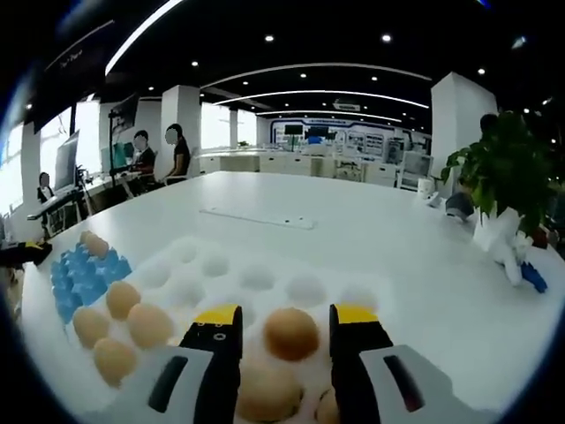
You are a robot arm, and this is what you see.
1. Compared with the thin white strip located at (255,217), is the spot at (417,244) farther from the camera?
no
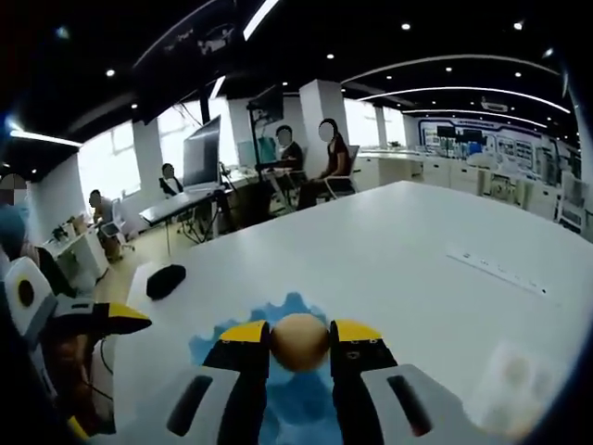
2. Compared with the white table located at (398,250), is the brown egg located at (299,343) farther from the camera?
no
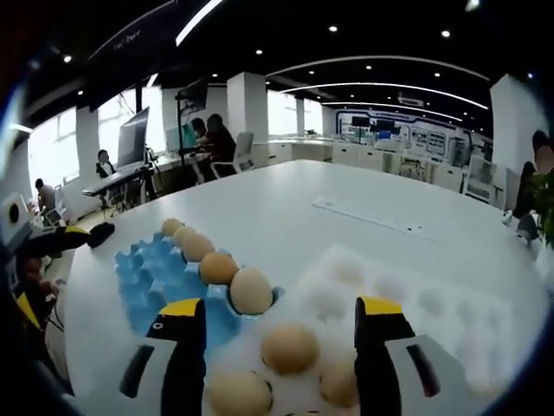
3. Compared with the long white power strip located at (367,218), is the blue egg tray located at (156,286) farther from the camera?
no
